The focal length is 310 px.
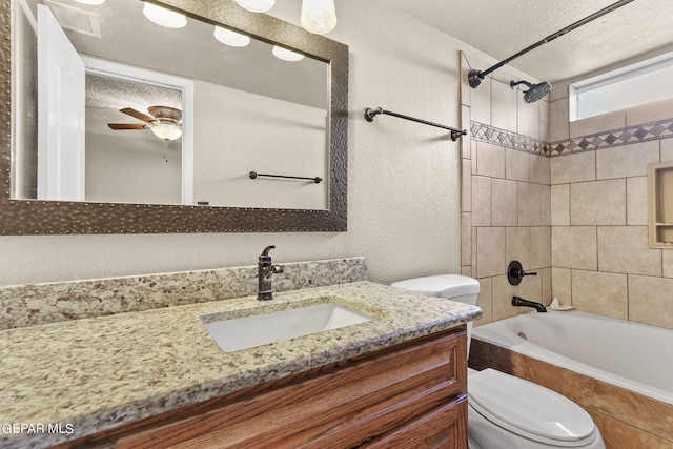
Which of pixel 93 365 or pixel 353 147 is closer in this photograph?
pixel 93 365

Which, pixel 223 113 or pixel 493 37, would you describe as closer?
pixel 223 113

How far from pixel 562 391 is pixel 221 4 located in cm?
208

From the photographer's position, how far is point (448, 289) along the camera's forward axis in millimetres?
1322

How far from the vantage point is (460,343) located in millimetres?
884

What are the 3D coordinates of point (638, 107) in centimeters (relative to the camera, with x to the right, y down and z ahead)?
(192, -74, 197)

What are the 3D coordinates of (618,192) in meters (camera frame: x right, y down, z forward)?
(1.88, -0.21, 2.06)

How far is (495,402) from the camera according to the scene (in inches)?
45.9

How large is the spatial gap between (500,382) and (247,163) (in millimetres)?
1350

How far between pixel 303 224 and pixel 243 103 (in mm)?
492

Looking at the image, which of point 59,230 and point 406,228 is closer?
point 59,230

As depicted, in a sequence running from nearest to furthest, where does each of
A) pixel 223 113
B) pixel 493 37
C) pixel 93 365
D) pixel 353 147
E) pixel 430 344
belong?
pixel 93 365 → pixel 430 344 → pixel 223 113 → pixel 353 147 → pixel 493 37

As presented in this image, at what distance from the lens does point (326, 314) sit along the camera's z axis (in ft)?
3.53

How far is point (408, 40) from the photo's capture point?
1558mm

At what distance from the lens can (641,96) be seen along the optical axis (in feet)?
6.70

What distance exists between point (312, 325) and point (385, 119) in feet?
3.22

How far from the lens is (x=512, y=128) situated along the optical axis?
6.97 feet

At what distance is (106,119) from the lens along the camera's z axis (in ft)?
2.94

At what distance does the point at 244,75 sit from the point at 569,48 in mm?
1976

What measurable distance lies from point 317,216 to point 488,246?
1.23m

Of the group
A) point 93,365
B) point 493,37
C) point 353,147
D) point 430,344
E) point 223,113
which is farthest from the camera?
point 493,37

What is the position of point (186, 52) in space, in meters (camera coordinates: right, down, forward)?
(-0.49, -0.57, 1.02)

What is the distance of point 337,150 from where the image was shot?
4.24 feet
